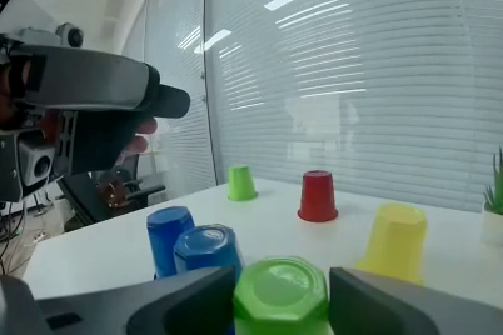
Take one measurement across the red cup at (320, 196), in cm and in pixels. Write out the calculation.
Physical size ~ 5.5 cm
Opposite edges: (302, 196), (334, 196)
Size in the image = 334 - 302 = 32 px
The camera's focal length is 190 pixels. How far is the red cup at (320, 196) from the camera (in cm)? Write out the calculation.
Depth = focal length * physical size / size in the image = 190 * 5.5 / 32 = 32.7 cm
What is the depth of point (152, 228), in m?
0.158
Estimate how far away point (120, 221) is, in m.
0.329
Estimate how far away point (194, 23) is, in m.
0.732
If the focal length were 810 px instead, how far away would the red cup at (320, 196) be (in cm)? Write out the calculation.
Depth = focal length * physical size / size in the image = 810 * 5.5 / 32 = 139.2 cm
